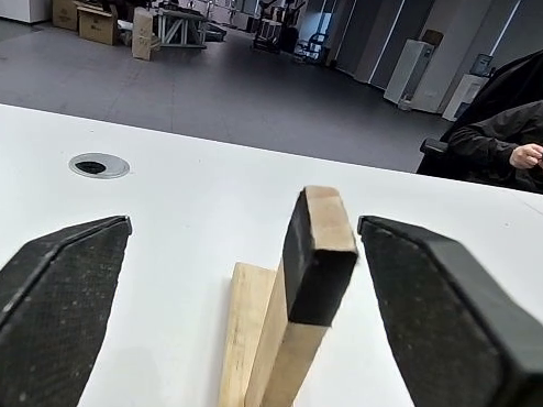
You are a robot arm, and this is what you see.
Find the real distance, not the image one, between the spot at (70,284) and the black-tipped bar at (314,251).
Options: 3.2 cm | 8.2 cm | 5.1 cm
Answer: 5.1 cm
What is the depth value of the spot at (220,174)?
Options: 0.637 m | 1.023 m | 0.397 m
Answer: 0.397 m
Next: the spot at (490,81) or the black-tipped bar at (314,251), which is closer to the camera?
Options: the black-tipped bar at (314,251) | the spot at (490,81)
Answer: the black-tipped bar at (314,251)
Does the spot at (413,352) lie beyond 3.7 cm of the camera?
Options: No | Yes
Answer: Yes
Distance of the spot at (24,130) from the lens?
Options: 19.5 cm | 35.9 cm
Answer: 35.9 cm
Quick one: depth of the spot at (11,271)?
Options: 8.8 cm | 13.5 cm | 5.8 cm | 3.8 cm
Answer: 5.8 cm
